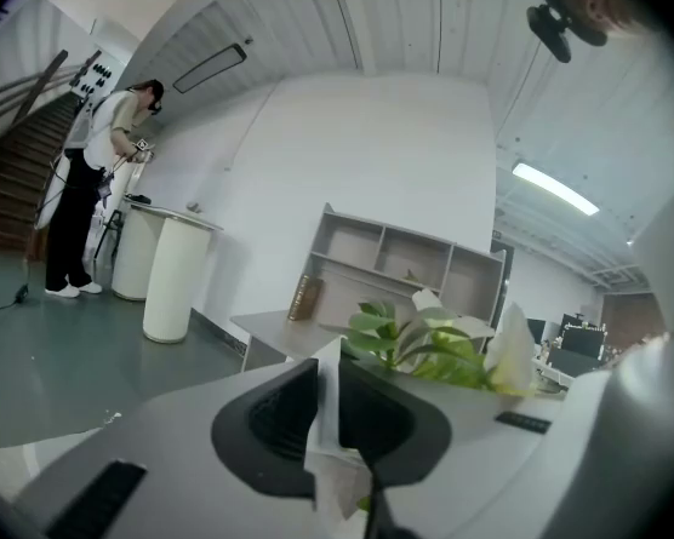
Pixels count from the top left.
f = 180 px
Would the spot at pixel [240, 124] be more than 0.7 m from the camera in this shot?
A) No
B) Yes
B
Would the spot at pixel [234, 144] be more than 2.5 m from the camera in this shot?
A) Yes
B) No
B
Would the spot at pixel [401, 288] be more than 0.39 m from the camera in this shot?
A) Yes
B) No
A
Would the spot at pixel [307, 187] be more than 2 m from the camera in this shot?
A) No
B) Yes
A
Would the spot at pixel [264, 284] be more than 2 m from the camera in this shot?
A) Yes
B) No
B
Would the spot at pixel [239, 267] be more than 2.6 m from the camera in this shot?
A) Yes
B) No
B
